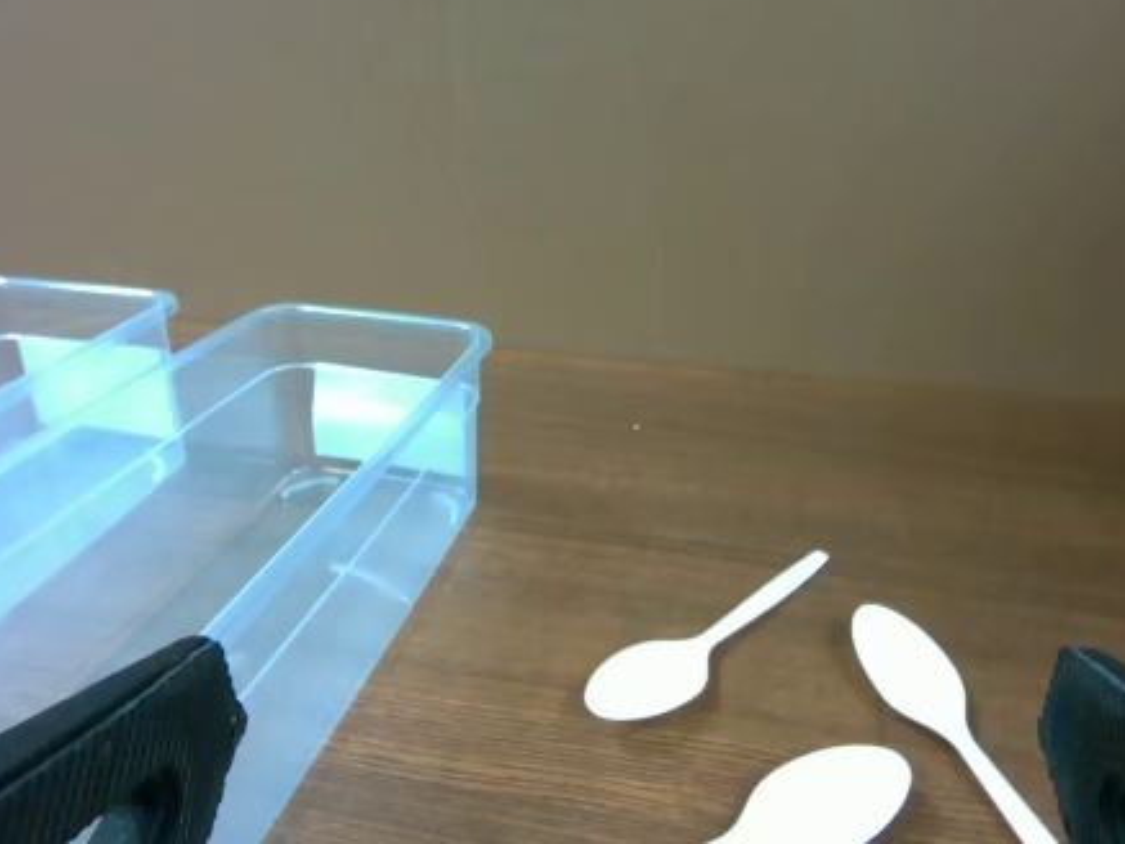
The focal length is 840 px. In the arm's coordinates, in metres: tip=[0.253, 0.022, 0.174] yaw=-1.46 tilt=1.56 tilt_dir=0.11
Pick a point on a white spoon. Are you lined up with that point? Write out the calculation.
White spoon: at (650, 678)
Spot straight below the gripper: below the picture
Gap right in the picture ≈ 0.013 m
Gap up in the picture ≈ 0.184 m
Picture right, in the arm's axes = (cos(yaw), sin(yaw)) = (cos(-1.46), sin(-1.46)) = (0.111, -0.994)
Picture up, in the arm's axes = (-sin(yaw), cos(yaw)) = (0.994, 0.111)
Move = gap right * picture right + gap up * picture up = 0.013 * (0.111, -0.994) + 0.184 * (0.994, 0.111) = (0.184, 0.008) m
Goal = tip + move = (0.253, 0.022) + (0.184, 0.008) = (0.437, 0.030) m
Distance to move = sqrt(0.184^2 + 0.008^2) = 0.184 m
Lined up (within 0.02 m)? 0.184 >= 0.02, so no
